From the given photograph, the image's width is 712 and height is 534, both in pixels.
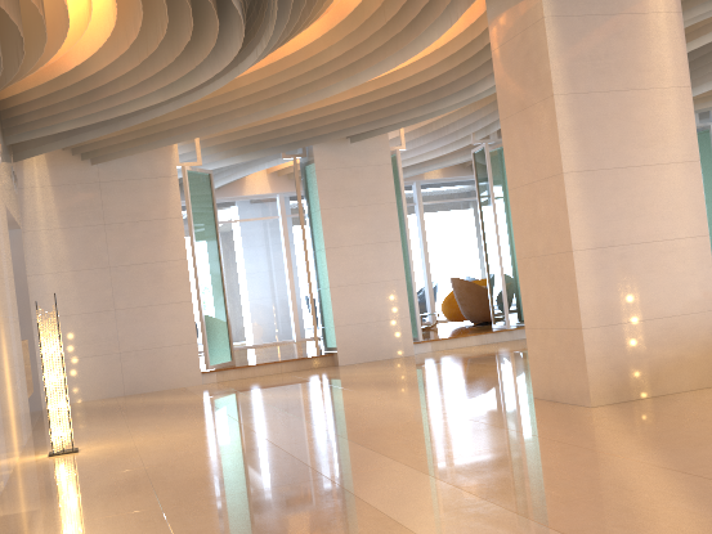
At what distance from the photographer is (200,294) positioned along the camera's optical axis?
59.5ft

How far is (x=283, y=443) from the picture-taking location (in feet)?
30.5

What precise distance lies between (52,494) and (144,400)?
802cm

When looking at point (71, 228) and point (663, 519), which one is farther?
point (71, 228)

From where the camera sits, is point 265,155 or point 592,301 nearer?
point 592,301

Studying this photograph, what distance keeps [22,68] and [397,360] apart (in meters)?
7.43

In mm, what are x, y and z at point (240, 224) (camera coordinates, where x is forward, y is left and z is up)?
(25719, 2517, 937)

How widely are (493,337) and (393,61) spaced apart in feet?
25.4

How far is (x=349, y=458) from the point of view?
7930 mm

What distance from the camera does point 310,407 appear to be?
1204cm

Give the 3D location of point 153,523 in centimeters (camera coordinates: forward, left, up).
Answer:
(650, 110, -142)

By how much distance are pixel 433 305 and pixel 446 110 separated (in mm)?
10699

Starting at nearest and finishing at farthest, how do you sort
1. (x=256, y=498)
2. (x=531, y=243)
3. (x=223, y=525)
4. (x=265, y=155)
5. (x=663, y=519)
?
1. (x=663, y=519)
2. (x=223, y=525)
3. (x=256, y=498)
4. (x=531, y=243)
5. (x=265, y=155)

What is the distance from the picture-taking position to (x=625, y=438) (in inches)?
281

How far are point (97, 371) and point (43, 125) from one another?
15.1 ft

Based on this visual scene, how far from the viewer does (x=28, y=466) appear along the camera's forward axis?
397 inches

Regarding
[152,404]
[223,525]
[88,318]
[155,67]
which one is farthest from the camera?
[88,318]

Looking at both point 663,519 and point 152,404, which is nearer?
point 663,519

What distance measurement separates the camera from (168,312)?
18.0 meters

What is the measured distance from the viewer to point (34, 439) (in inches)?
494

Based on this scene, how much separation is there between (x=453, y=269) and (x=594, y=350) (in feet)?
58.6

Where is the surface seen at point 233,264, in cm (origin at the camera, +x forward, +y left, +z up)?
(2564, 265, 6)

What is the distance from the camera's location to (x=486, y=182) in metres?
19.6
